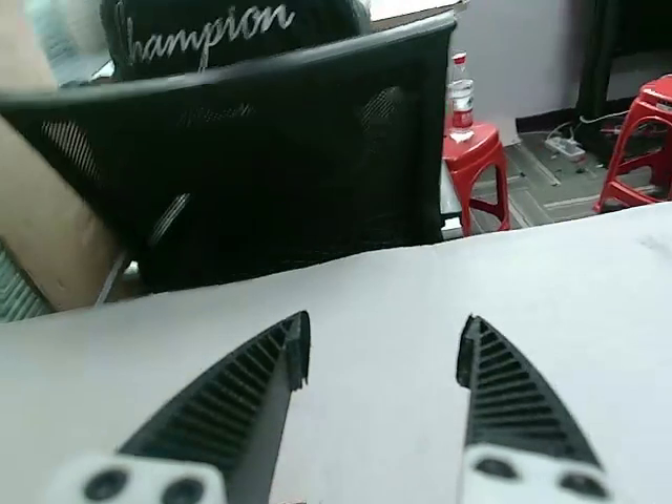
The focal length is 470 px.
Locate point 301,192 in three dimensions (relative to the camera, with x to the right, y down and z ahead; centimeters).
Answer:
(-4.9, -6.9, 54.4)

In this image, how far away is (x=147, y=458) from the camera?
0.08 m

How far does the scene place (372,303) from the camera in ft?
1.35

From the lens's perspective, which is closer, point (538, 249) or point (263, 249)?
point (538, 249)

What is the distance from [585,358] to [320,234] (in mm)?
335

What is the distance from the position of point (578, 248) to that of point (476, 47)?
5.039 ft

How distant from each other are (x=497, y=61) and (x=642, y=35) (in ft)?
1.61

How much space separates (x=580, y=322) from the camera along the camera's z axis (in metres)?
0.36

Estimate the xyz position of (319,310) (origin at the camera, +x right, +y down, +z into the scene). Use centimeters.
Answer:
(-2.2, 5.1, 41.7)

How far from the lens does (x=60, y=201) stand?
78.3 centimetres

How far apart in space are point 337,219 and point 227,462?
1.656 feet

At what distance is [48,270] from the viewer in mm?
754

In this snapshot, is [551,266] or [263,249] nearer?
[551,266]

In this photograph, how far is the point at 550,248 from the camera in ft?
1.42

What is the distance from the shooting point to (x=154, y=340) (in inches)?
16.64

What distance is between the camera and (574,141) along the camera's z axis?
1841 millimetres

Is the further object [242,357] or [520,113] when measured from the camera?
[520,113]

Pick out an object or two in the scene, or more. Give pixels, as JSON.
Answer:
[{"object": "black chair", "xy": [273, 158]}]
